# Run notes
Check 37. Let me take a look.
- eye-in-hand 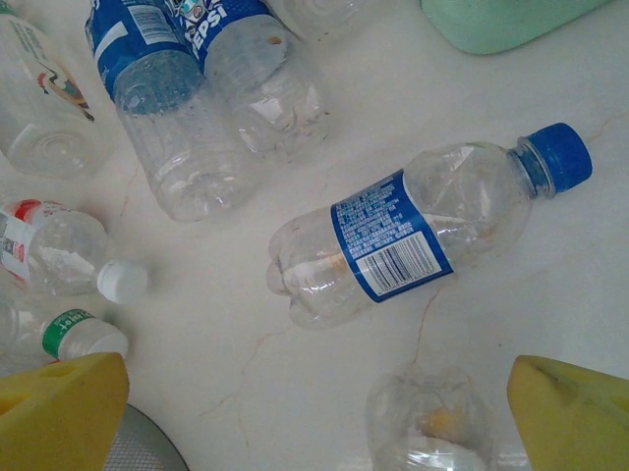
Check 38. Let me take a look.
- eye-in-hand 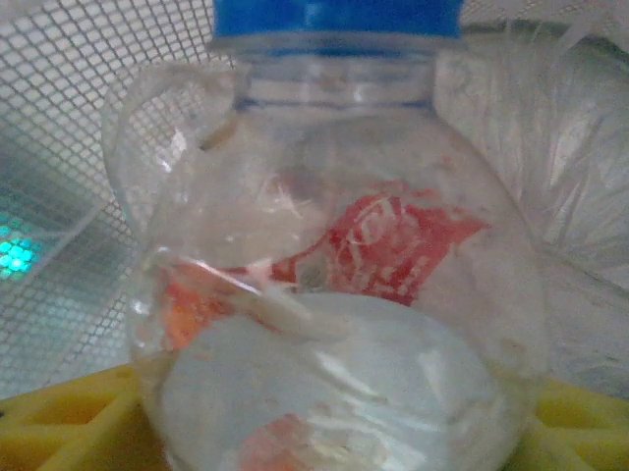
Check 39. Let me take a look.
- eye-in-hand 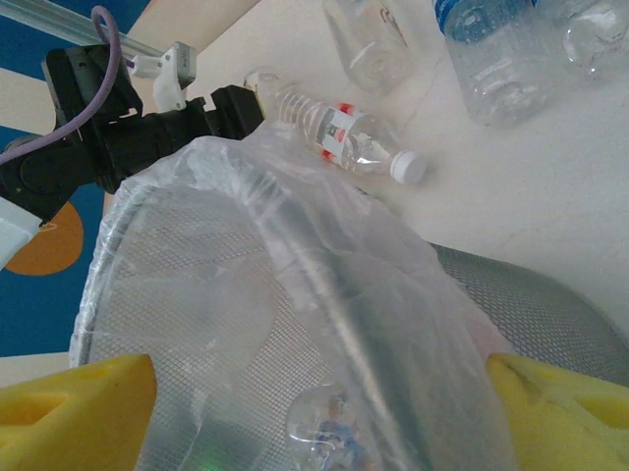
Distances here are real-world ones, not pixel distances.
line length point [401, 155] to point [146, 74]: 31.3 centimetres
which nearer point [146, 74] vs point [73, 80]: point [73, 80]
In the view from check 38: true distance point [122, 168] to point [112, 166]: 0.9 centimetres
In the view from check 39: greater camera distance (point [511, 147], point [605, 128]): point [511, 147]
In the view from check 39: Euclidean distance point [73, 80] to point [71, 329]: 57.2 centimetres
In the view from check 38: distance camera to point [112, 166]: 29.9 centimetres
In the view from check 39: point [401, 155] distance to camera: 35.9 centimetres
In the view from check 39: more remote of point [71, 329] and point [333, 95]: point [71, 329]
